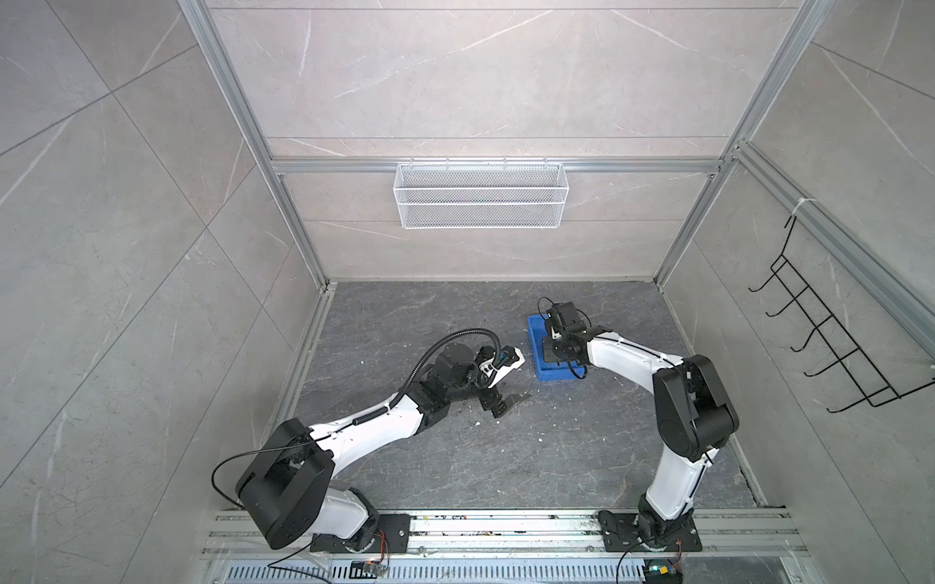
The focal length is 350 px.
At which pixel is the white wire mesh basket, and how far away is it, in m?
(504, 200), 0.901 m
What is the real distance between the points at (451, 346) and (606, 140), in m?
0.672
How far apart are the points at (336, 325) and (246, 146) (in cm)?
52.7
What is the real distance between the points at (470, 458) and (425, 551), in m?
0.209
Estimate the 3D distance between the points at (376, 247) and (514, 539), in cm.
89.9
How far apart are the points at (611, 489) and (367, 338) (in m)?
0.771
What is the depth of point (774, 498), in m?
0.817
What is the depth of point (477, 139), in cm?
89.7
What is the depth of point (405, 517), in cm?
76.7
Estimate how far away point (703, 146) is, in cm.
92.5
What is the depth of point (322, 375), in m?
1.000
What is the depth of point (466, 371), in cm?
65.5
